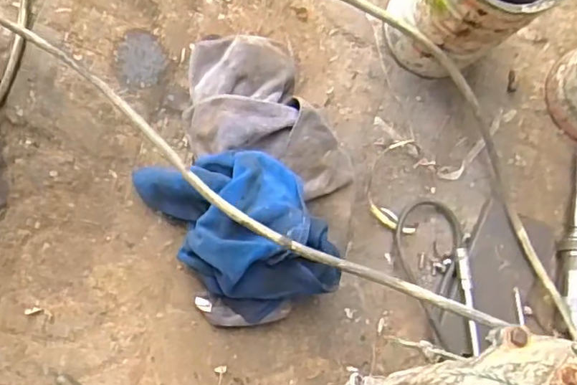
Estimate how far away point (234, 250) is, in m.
0.537
